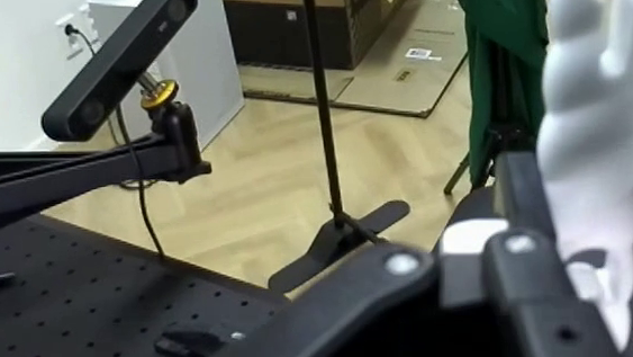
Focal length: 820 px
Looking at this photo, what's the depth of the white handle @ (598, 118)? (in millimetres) Maybe 151 millimetres.
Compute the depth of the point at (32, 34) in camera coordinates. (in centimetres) 250.4 centimetres, roughly.
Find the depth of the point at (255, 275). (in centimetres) Looks like 208.2 centimetres.
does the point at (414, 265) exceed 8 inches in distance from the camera no
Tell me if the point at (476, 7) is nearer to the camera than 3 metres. yes
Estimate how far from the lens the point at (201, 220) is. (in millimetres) Somewhere near 2306 millimetres.
